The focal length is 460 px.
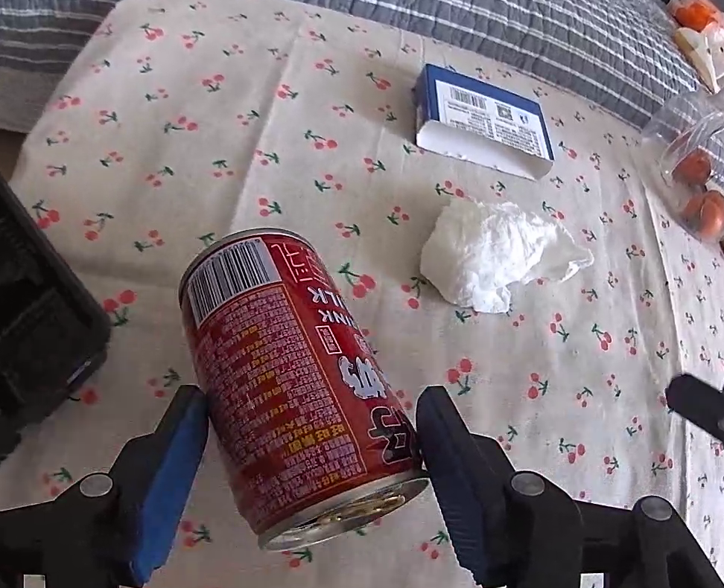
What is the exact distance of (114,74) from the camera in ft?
0.743

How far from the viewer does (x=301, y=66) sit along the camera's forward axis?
0.267 metres

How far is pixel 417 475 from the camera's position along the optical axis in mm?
95

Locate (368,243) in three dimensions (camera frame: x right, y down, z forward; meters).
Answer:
(0.003, -0.025, 0.225)

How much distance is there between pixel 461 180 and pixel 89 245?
8.21 inches

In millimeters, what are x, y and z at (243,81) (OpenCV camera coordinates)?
(-70, -129, 249)

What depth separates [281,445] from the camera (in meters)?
0.091

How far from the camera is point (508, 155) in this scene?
0.887 ft

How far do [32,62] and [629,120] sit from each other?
61.8 cm

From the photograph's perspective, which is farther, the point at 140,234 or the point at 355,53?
the point at 355,53

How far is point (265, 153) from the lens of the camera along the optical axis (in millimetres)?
229

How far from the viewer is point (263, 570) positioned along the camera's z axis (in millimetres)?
148

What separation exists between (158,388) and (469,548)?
137mm

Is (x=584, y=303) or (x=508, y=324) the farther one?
(x=584, y=303)

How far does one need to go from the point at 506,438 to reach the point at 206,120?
228 mm

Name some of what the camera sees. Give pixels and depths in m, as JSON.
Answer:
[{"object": "crumpled white tissue", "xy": [492, 253], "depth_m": 0.213}, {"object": "cherry-print tablecloth", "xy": [602, 428], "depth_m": 0.224}, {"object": "red milk-drink can", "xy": [299, 380], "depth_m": 0.099}, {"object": "opened blue-and-white box", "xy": [486, 122], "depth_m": 0.263}]

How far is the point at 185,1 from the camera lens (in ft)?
0.873

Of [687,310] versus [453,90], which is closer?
[453,90]
